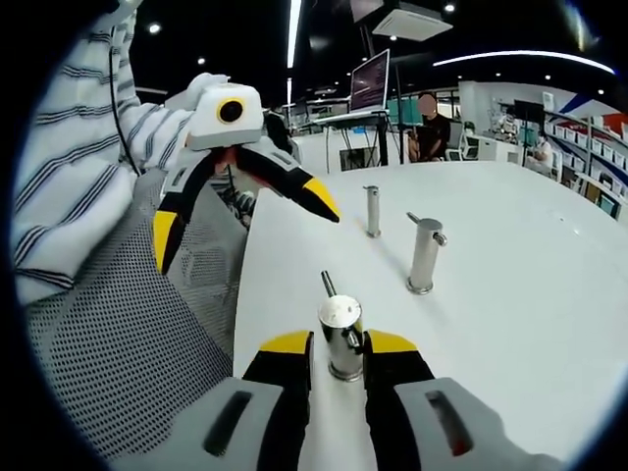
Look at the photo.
Can you tell how far pixel (476, 324) is from the camera? Give it in cm.
Answer: 12.6 centimeters.
thin pin visible?
Answer: Yep.
distance camera pixel (497, 229)
Give it in cm.
Answer: 23.3 centimeters.
